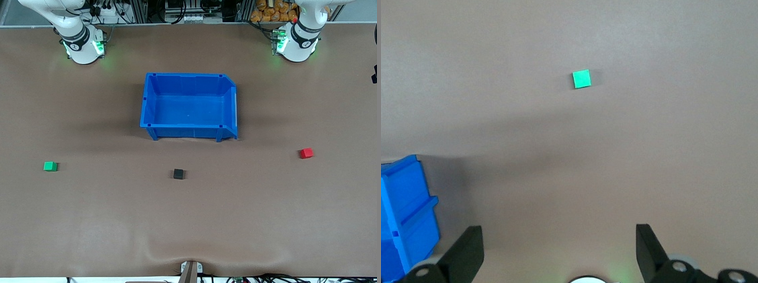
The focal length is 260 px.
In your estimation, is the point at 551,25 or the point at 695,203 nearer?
the point at 551,25

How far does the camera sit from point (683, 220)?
2.214ft

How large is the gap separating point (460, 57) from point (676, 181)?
1.954ft

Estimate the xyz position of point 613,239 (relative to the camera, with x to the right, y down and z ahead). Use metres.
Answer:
(0.117, 0.263, 0.699)

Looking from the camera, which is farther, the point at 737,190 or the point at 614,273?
the point at 614,273

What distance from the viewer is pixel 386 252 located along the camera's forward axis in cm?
67.8

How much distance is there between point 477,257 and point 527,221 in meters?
0.57

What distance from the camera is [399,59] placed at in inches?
23.48

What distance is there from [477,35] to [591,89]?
0.925 feet

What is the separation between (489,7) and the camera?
0.56 meters

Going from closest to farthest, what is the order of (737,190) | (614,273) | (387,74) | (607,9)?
(607,9)
(387,74)
(737,190)
(614,273)

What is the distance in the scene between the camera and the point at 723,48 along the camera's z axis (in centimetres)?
55.8

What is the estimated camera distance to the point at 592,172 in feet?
2.13

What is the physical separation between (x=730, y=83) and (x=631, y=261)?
522 millimetres

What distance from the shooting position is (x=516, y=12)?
55.9cm

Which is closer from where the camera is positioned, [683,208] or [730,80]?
[730,80]

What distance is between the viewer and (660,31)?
1.821 ft

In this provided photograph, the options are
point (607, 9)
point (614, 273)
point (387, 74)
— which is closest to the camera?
point (607, 9)

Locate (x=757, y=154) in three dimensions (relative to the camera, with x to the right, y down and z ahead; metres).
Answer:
(0.459, 0.033, 0.619)

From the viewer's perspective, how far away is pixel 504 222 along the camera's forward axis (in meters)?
0.70

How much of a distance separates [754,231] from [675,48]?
1.724 ft

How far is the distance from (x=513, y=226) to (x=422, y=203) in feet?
0.76

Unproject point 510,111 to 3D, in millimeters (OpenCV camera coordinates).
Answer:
(-138, -72, 618)
